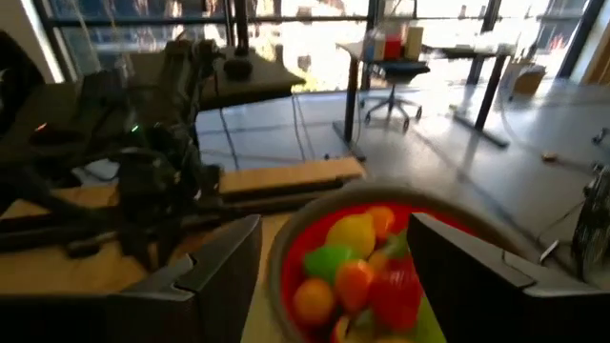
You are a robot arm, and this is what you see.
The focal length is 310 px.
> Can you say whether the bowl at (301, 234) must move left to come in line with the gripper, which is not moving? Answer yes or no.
No
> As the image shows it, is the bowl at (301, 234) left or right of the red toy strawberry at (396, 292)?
left
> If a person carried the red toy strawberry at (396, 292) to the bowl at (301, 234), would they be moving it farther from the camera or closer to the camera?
farther
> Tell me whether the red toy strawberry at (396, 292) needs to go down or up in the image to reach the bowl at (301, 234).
up
